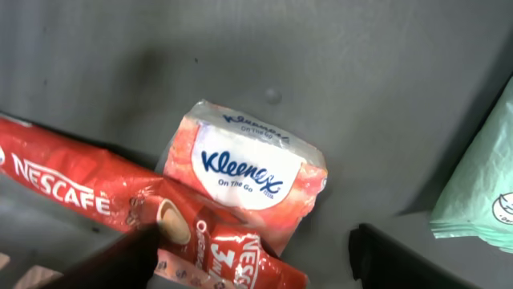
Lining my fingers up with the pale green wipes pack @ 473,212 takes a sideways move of 3.2 inches right.
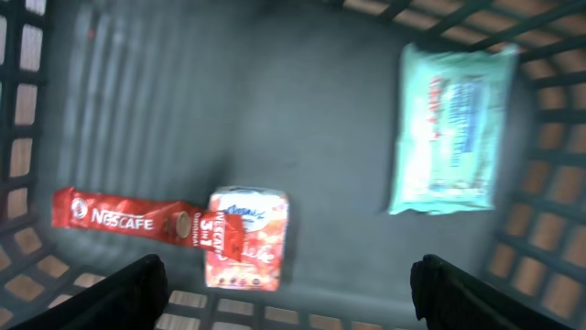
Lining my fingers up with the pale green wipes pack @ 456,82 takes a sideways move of 4.3 inches right.
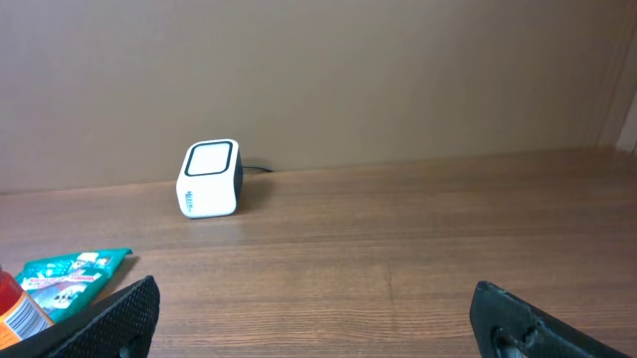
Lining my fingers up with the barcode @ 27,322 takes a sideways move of 7.5 inches left.
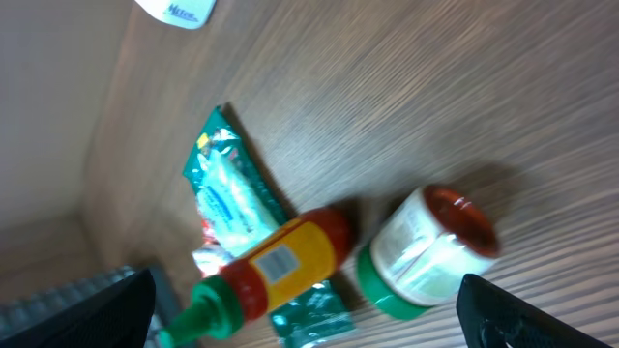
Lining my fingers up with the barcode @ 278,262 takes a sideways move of 0.8 inches left.
